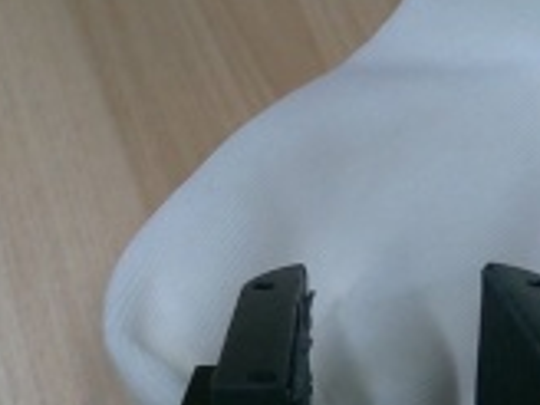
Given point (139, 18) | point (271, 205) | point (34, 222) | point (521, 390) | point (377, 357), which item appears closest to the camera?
point (521, 390)

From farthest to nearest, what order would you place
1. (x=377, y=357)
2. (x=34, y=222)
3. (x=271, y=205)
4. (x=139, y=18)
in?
(x=139, y=18)
(x=34, y=222)
(x=271, y=205)
(x=377, y=357)

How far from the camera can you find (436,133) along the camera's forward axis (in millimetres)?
127

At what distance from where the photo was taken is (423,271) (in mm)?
109

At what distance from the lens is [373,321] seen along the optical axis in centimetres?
10.0

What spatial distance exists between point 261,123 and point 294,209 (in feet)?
0.062

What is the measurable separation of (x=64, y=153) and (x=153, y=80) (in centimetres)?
2.4

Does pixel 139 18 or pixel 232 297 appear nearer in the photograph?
pixel 232 297

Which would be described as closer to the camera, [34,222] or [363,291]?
[363,291]

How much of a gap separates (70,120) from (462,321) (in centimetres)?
9.2

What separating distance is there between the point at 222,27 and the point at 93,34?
0.028 m

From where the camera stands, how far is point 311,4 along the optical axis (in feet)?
0.549

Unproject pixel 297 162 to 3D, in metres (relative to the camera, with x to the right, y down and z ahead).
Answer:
(0.005, -0.006, 0.121)

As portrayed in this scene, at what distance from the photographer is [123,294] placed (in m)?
0.118

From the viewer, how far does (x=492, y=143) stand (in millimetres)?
126

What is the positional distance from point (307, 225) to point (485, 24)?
0.222 feet

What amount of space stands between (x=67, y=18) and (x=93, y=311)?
71mm

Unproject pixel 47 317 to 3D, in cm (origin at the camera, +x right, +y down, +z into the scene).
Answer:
(-3.9, 2.1, 13.1)

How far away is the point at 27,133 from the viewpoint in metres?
0.152

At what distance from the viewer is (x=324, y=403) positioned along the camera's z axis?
3.74 inches

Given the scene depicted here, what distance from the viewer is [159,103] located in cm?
15.4

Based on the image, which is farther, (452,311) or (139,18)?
(139,18)

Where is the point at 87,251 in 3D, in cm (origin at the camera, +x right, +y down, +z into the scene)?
(-3.4, 1.0, 13.7)
